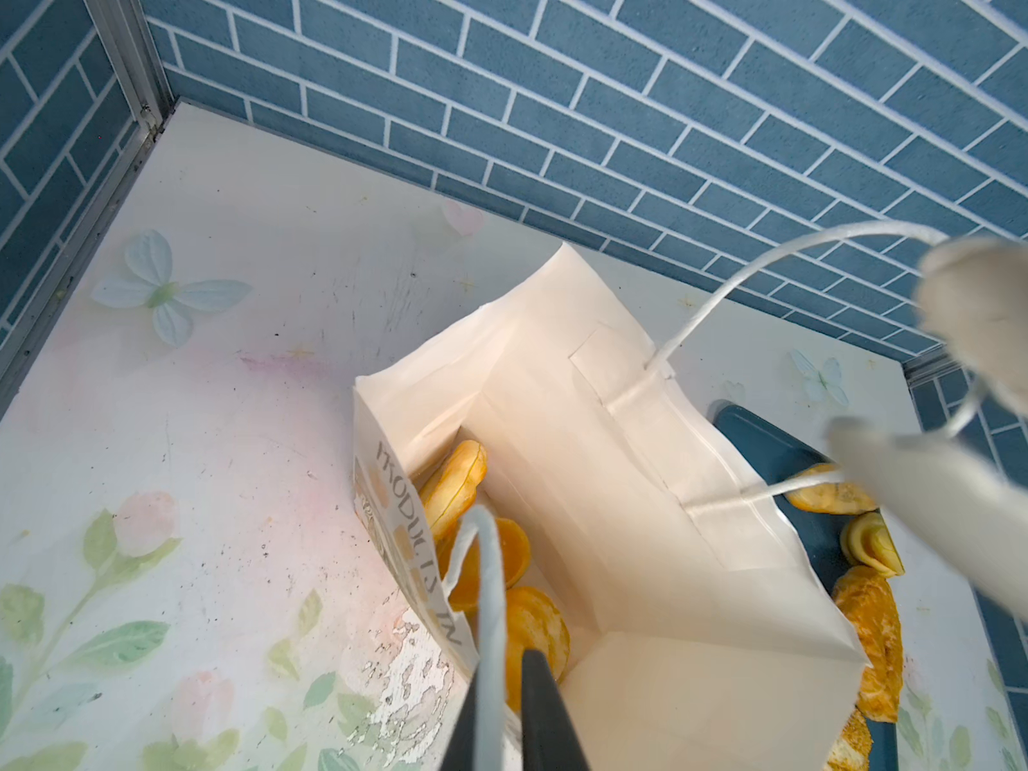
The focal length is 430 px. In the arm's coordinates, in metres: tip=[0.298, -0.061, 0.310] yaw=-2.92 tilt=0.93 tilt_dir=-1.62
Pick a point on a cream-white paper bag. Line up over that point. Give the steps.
Cream-white paper bag: pixel (716, 665)
Where the gripper would land: (376, 638)
Gap right in the picture ≈ 0.151 m
Gap up in the picture ≈ -0.011 m
Picture right, in the arm's axes = (cos(yaw), sin(yaw)) = (cos(-2.92), sin(-2.92)) = (-0.976, -0.220)
Picture up, in the arm's axes = (-sin(yaw), cos(yaw)) = (0.220, -0.976)
Move = gap right · picture right + gap up · picture up = 0.151 · (-0.976, -0.220) + (-0.011) · (0.220, -0.976) = (-0.150, -0.022) m
Goal = tip + move = (0.298, -0.061) + (-0.150, -0.022) = (0.148, -0.083) m
Distance to move = √((-0.150)² + (-0.022)²) = 0.152 m
Lined up already (within 0.02 m)? 0.152 ≥ 0.02, so no
